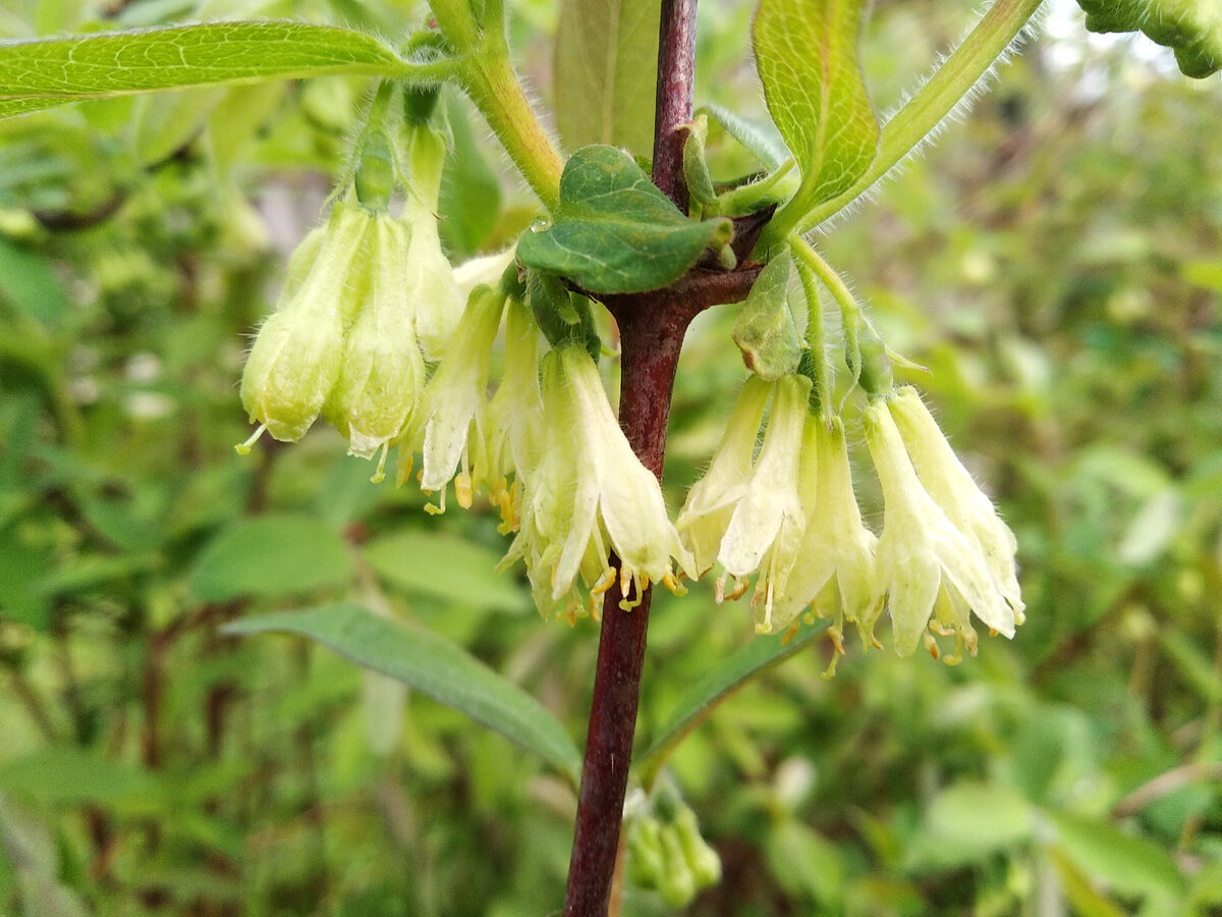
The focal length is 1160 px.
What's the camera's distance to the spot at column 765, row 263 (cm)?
6.6 cm
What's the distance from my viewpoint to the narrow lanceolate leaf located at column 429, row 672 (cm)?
8.0 cm
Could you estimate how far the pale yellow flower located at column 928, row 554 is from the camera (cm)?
7.0 cm
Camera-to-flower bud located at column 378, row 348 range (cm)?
6.7 cm
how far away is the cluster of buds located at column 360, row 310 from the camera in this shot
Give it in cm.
7.0 cm
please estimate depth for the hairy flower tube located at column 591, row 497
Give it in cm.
6.6 cm
